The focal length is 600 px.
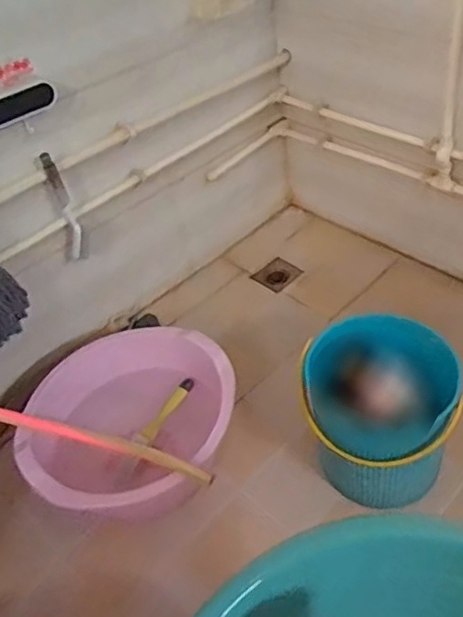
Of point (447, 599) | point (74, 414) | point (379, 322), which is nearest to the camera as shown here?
point (447, 599)

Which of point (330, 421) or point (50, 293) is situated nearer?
point (330, 421)

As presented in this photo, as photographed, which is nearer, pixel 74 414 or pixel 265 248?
pixel 74 414

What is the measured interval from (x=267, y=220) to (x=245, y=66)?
447 millimetres

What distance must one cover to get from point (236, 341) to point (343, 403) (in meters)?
0.521

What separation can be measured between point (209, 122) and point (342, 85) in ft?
1.221

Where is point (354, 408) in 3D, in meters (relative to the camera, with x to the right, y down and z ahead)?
(0.201, 0.163, 0.988)

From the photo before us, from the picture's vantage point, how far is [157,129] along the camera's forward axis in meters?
1.286

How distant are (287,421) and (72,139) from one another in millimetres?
733

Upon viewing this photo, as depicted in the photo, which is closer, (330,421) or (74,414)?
(330,421)

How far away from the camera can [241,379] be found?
138.4 cm

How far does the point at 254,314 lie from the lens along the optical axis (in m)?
1.544

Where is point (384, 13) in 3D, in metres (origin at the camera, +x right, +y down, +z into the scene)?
(0.344, -0.664, 1.278)

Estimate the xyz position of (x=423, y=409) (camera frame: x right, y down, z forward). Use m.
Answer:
(0.305, 0.159, 0.953)

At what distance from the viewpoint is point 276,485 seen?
1.215 m

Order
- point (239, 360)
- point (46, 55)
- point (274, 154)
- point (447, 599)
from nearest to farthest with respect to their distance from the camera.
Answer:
point (447, 599), point (46, 55), point (239, 360), point (274, 154)

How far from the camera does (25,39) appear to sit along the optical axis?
3.468 ft

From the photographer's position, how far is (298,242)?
1.668 meters

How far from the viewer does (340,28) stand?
4.556 feet

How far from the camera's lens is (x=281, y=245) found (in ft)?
5.451

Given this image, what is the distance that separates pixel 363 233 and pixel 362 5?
601 millimetres

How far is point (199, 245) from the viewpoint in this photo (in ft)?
5.117

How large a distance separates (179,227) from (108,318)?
278 millimetres
